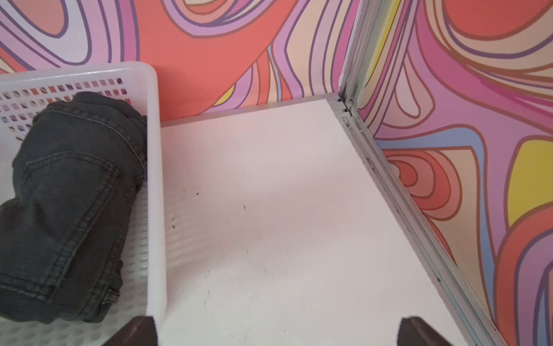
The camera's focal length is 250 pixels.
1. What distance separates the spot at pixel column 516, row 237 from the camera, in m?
approximately 0.264 metres
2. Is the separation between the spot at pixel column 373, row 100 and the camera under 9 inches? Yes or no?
no
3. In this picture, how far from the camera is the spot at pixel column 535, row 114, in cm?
approximately 23.1 centimetres
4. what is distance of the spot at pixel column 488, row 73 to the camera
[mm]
approximately 267 millimetres
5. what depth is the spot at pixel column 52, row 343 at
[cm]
approximately 25.7 centimetres
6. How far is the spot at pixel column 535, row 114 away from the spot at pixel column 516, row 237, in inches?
approximately 4.9 inches
